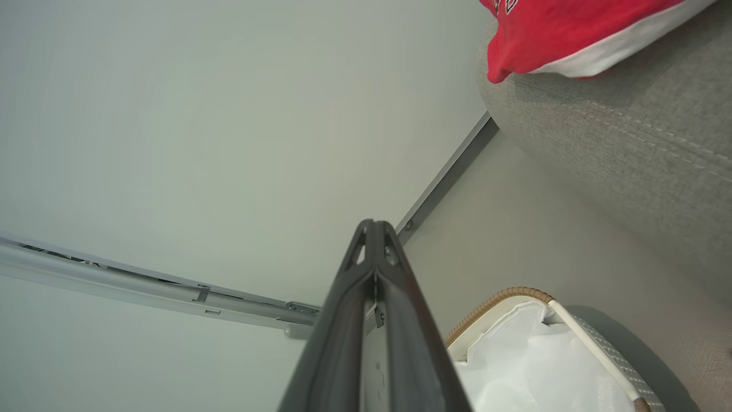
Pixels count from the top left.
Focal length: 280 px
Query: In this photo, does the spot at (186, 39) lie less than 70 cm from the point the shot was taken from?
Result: yep
